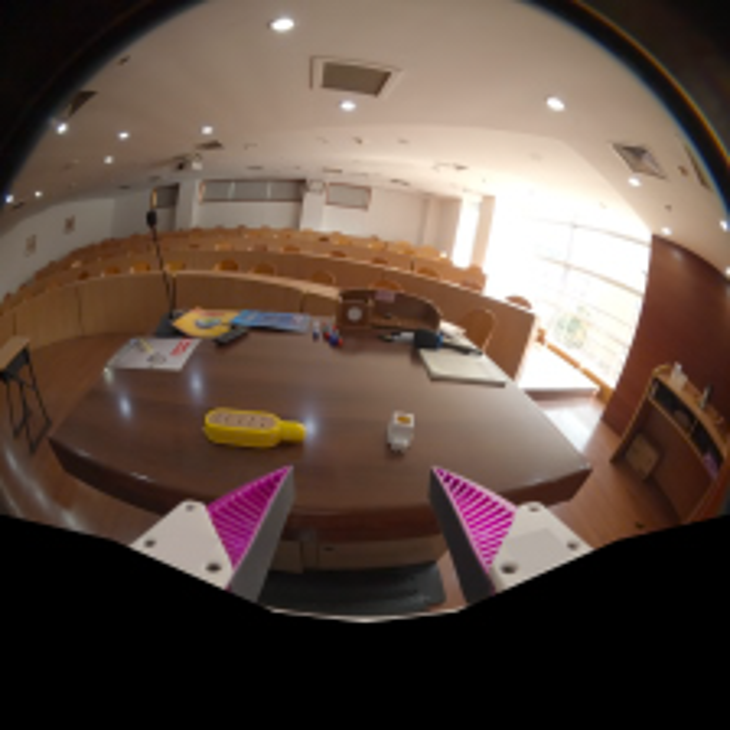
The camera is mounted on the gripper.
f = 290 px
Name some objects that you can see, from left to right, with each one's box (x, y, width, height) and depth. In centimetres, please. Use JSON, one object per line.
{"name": "white paper booklet", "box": [108, 339, 91, 33], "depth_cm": 63.9}
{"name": "yellow bottle", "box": [202, 407, 104, 39], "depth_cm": 42.9}
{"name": "blue magazine", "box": [231, 310, 79, 22], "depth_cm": 100.0}
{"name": "wooden chair", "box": [248, 261, 29, 16], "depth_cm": 319.3}
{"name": "wooden chair", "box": [310, 270, 26, 17], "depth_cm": 296.5}
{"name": "black microphone", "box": [414, 329, 68, 26], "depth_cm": 96.6}
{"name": "white notebook", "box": [420, 349, 88, 39], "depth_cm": 87.2}
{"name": "wooden chair", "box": [456, 310, 39, 39], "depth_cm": 246.1}

